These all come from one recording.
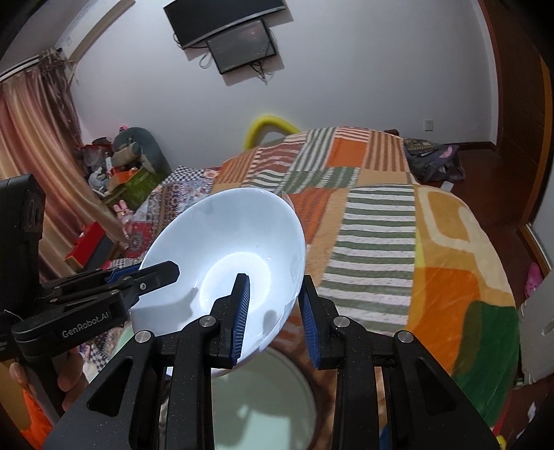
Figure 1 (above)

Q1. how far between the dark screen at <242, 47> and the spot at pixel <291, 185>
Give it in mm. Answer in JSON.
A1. {"value_mm": 1104}

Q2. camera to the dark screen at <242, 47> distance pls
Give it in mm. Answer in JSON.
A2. {"value_mm": 948}

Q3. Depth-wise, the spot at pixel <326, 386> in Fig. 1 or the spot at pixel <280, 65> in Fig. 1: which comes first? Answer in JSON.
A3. {"value": "spot at pixel <326, 386> in Fig. 1"}

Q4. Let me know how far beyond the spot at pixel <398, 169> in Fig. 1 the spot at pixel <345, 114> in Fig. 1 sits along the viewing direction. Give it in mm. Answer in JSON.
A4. {"value_mm": 809}

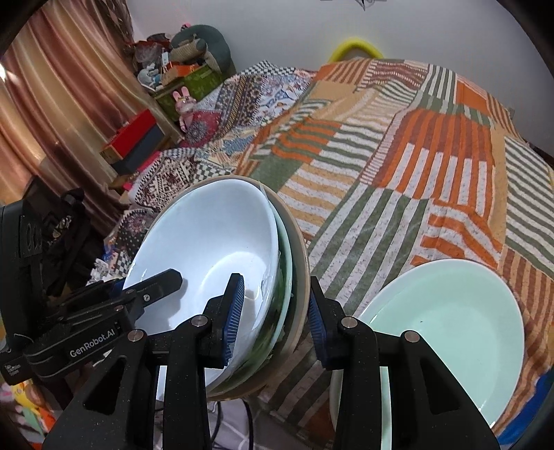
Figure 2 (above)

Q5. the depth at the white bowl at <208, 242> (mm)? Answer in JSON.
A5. {"value_mm": 166}

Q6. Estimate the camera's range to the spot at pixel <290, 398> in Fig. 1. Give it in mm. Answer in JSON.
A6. {"value_mm": 175}

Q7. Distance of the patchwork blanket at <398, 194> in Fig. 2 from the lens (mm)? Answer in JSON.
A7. {"value_mm": 214}

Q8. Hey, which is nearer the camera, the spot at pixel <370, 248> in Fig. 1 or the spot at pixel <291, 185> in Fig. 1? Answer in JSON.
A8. {"value": "spot at pixel <370, 248> in Fig. 1"}

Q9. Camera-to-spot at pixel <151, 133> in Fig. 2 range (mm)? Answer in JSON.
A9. {"value_mm": 803}

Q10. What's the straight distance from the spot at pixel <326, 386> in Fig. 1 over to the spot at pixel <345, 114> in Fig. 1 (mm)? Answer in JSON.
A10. {"value_mm": 1540}

